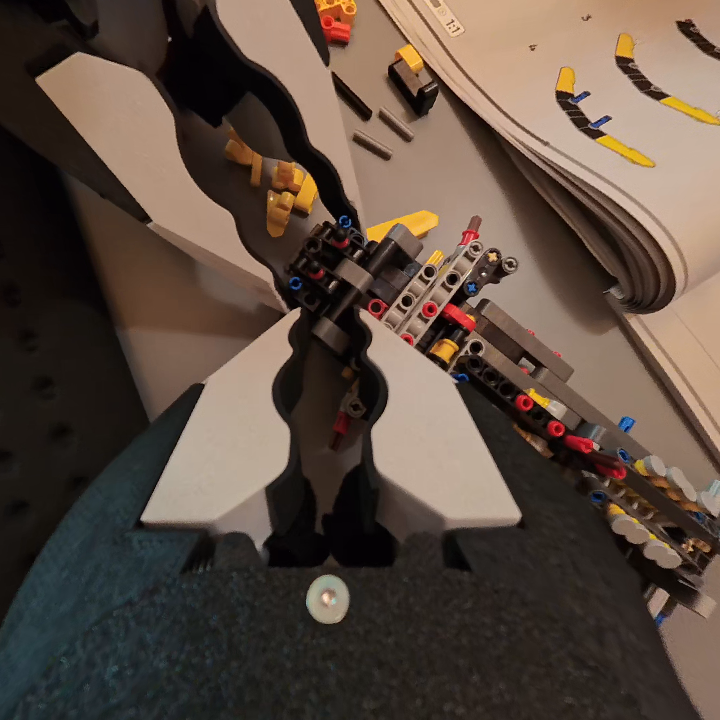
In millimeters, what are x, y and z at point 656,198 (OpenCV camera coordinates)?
(128, -71, 165)

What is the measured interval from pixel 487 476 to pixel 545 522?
0.012 meters

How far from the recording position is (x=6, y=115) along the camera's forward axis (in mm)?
83

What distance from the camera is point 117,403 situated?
0.151 m

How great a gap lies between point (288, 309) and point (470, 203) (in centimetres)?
11.7

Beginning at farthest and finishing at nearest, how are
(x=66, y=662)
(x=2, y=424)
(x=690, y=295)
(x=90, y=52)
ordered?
(x=690, y=295), (x=2, y=424), (x=90, y=52), (x=66, y=662)

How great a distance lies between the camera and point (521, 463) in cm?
7.7

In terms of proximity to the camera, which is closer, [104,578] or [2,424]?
[104,578]

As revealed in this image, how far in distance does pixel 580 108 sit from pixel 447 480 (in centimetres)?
21.5

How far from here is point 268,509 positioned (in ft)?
0.226

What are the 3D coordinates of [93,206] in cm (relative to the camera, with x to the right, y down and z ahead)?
(-13.3, -7.7, 16.8)

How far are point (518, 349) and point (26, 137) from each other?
182 millimetres

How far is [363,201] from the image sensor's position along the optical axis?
18.8cm

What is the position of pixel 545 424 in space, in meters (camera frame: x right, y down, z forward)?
(0.070, 0.024, 0.145)

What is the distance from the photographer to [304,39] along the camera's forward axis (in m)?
0.114

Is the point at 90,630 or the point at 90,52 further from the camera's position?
the point at 90,52

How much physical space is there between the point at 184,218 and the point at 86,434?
0.327 feet

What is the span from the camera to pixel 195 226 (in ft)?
0.379

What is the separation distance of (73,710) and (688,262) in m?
0.228

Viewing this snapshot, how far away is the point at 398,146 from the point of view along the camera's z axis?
193mm

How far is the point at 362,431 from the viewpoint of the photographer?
0.176 metres

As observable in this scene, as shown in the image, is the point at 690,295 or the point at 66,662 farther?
the point at 690,295

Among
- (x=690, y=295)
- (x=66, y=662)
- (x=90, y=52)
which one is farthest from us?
(x=690, y=295)
